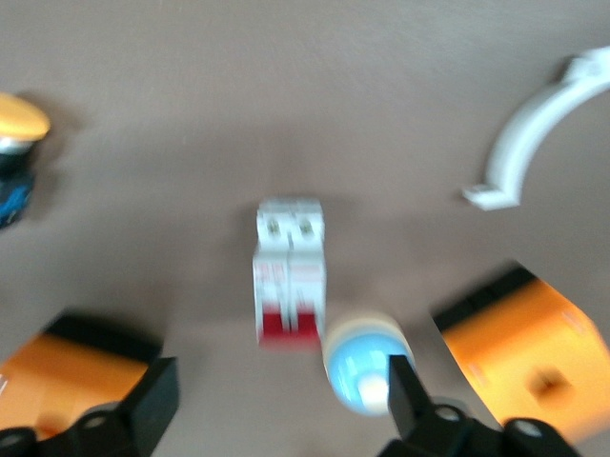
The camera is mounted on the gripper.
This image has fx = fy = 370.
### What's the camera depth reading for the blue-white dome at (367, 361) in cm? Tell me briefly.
I'd say 23.8 centimetres.

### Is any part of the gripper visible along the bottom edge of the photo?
Yes, parts of the gripper are visible there.

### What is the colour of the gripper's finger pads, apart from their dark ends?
Orange

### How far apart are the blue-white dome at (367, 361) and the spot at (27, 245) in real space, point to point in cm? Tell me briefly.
Around 24.4 centimetres, point to point.

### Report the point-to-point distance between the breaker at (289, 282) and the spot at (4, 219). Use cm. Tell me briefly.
It comes to 18.6 centimetres.

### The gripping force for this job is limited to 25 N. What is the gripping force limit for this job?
25 N

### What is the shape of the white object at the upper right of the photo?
A curved arc

